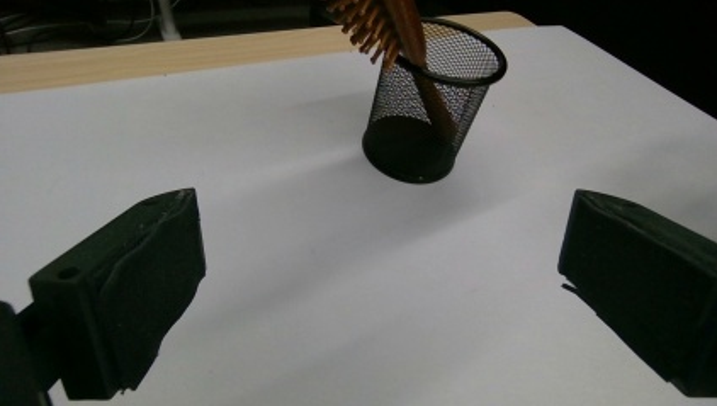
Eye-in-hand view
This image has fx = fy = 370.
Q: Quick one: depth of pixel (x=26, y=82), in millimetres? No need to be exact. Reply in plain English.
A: Somewhere near 331 millimeters.
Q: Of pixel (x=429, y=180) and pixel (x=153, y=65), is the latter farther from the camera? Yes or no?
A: Yes.
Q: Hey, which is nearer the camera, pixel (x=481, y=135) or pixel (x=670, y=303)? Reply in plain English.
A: That would be pixel (x=670, y=303).
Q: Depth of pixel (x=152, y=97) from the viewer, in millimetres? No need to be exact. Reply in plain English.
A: Around 318 millimeters.
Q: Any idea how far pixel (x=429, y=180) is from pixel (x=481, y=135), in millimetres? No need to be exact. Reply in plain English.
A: Straight line: 100 millimeters.
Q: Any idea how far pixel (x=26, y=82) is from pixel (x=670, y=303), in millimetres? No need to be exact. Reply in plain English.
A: My estimate is 462 millimeters.
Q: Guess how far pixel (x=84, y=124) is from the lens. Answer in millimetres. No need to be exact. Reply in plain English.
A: It's about 284 millimeters away.
